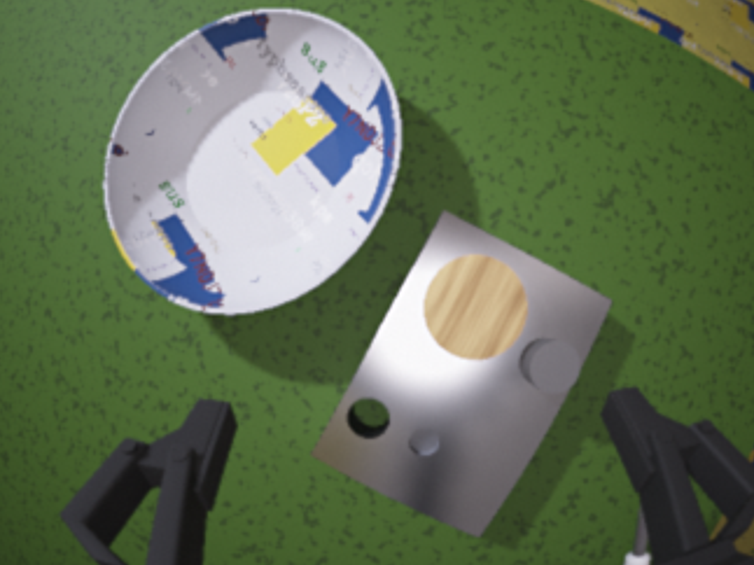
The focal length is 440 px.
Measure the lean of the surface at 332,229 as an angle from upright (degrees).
About 51 degrees.

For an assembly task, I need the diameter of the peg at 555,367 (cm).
About 2.6 cm.

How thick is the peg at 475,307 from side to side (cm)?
About 5.2 cm.

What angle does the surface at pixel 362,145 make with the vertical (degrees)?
About 51 degrees.

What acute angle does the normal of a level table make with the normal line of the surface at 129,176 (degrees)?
About 53 degrees.

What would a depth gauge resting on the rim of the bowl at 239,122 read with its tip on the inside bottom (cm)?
About 4.1 cm.

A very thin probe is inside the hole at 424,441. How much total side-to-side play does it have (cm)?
About 1.6 cm.

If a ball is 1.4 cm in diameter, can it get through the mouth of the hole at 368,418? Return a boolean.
True

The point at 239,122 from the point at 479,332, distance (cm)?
About 20.0 cm.

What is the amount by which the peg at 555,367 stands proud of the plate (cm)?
About 2.3 cm.

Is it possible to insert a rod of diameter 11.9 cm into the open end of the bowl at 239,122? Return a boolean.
True

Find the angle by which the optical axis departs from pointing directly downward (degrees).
About 7 degrees.

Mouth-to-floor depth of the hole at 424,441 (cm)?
About 0.7 cm.

